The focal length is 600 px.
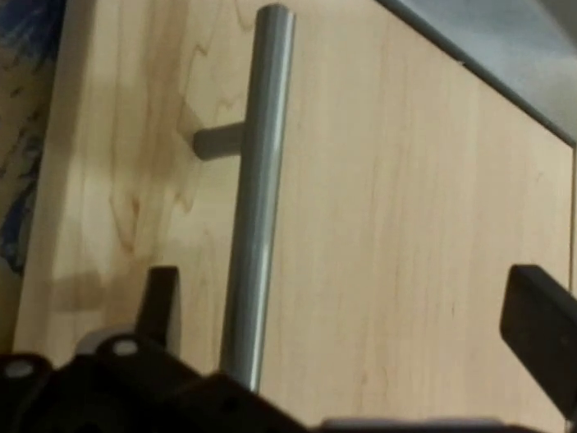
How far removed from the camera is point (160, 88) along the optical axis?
18.1cm

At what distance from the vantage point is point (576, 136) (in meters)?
0.438

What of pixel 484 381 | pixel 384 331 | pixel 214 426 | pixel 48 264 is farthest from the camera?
pixel 484 381

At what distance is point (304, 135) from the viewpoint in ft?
0.756

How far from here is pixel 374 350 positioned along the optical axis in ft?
0.845

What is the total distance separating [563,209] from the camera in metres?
0.425

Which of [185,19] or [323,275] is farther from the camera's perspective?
[323,275]

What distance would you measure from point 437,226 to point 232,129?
0.482 ft

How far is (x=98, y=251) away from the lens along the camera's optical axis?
0.534 ft

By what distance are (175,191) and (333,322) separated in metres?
0.090

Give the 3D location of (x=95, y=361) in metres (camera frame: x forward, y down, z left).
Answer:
(0.108, 0.027, 0.036)

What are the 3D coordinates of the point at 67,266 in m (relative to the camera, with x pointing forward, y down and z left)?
(0.156, 0.013, 0.059)

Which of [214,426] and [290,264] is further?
[290,264]

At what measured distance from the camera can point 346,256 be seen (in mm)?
246

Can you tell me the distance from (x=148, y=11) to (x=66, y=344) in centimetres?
10.0

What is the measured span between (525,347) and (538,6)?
0.965ft

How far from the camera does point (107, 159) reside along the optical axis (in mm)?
166

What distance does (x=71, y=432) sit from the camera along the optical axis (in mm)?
108

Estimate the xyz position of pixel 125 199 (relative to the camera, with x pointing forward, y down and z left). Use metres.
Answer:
(0.170, -0.005, 0.047)

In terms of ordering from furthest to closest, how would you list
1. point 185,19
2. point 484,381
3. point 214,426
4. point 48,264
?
point 484,381 → point 185,19 → point 48,264 → point 214,426

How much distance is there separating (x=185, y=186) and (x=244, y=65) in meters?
0.051

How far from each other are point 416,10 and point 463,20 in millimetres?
45

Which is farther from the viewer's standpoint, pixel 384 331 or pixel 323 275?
pixel 384 331
